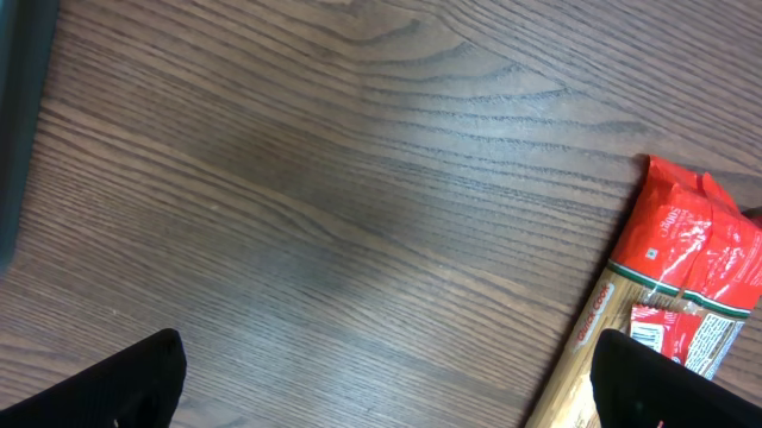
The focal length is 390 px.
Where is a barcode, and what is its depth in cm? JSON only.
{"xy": [647, 333], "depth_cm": 21.4}
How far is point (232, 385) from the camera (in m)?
0.27
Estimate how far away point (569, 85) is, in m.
0.22
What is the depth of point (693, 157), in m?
0.23
